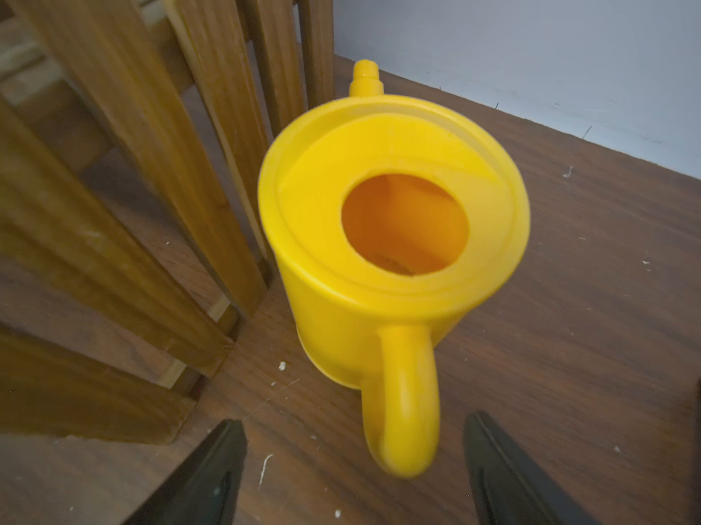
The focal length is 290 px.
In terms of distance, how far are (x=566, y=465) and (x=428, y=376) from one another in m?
0.15

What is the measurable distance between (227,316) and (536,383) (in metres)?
0.20

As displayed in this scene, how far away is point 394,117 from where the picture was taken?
0.11 meters

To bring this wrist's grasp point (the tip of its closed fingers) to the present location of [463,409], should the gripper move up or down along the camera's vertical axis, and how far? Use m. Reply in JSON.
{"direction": "down", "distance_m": 0.033}

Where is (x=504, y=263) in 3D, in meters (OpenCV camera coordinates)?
(0.048, 0.000, 0.092)

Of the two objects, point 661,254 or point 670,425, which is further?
point 661,254

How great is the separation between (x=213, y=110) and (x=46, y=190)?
6.1 cm

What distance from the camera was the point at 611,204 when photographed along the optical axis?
0.873ft

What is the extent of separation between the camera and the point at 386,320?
8.6 centimetres

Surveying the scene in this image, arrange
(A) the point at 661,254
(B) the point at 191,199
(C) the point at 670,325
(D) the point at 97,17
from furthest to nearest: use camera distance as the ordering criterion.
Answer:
(A) the point at 661,254 > (C) the point at 670,325 > (B) the point at 191,199 > (D) the point at 97,17

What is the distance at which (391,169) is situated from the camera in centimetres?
10.7

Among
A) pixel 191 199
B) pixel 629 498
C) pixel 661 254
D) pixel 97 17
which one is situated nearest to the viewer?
pixel 97 17

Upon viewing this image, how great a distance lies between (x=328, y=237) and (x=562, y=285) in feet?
0.70

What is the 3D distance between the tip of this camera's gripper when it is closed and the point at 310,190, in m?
0.08

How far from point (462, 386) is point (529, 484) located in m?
0.13

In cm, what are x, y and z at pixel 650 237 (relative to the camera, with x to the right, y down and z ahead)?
(25.0, -1.9, 24.9)

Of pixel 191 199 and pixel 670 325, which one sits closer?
pixel 191 199

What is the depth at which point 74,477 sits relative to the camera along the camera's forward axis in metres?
0.15

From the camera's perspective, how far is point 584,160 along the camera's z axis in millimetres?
292

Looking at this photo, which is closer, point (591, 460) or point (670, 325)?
point (591, 460)

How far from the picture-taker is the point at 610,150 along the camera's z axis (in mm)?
300

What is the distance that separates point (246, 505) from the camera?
0.15 meters

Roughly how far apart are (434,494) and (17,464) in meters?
0.23

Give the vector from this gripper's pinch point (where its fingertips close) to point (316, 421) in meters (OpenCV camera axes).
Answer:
(-0.019, 0.037, 0.080)

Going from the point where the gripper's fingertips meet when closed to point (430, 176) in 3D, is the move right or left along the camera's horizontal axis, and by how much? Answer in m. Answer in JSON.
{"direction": "right", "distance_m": 0.030}

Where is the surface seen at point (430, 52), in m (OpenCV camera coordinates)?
(0.088, -0.217, 0.328)

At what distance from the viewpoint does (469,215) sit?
0.10 meters
